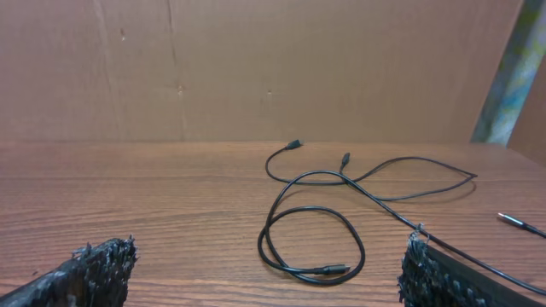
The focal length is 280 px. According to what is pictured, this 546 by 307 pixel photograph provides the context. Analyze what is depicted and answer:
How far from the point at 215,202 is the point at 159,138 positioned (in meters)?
0.29

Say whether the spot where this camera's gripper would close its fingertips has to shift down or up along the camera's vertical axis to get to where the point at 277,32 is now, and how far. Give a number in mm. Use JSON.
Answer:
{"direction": "up", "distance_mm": 269}

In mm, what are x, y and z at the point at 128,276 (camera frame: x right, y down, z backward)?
(-49, 43, -94)

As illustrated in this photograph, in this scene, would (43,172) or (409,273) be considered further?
(43,172)

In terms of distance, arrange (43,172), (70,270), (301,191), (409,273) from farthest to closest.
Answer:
1. (43,172)
2. (301,191)
3. (409,273)
4. (70,270)

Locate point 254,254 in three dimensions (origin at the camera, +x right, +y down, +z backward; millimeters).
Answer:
(-19, 123, -331)

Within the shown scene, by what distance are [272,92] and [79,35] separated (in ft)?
1.30

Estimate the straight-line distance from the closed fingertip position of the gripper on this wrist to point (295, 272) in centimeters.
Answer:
22.9

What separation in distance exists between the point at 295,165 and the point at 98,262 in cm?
47.2

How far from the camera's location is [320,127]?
62.5 centimetres

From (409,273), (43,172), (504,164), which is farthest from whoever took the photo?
(504,164)

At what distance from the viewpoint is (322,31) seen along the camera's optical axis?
0.54m

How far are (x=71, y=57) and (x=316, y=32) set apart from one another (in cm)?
49.8

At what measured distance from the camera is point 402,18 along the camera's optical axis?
528mm

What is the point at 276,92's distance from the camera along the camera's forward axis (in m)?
0.59

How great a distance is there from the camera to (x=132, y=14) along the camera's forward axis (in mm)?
525

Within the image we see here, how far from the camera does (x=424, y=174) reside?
0.51m

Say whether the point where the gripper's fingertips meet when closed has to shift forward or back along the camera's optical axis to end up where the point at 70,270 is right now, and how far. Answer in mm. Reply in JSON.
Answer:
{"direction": "back", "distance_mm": 28}

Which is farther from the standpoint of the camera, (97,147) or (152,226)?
(97,147)

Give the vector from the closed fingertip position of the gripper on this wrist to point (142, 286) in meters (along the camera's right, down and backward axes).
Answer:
(-0.135, 0.107, -0.196)

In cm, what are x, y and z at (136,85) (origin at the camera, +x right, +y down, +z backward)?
(-28.4, -14.1, -58.3)

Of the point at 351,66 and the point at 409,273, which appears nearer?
the point at 409,273

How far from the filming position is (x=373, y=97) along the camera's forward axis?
596 millimetres

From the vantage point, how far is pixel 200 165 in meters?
0.54

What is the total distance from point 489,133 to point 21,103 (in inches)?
41.27

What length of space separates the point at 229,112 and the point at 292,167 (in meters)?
0.20

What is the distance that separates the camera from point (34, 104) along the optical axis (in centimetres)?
59.8
